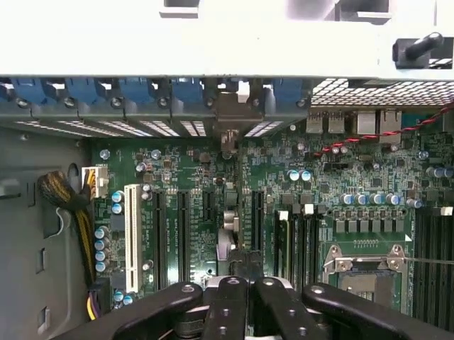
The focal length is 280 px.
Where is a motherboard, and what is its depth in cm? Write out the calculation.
Position in the image: (328, 217)
Edges: (94, 208), (416, 215)
Apparent span = √((416 - 94)² + (215 - 208)²) = 322 px
True span ≈ 27.5 cm
Depth = focal length · true span / apparent span = 280 · 27.5 / 322 = 23.9 cm
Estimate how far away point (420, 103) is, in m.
0.20
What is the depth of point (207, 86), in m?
0.12
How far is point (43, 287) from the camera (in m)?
0.17
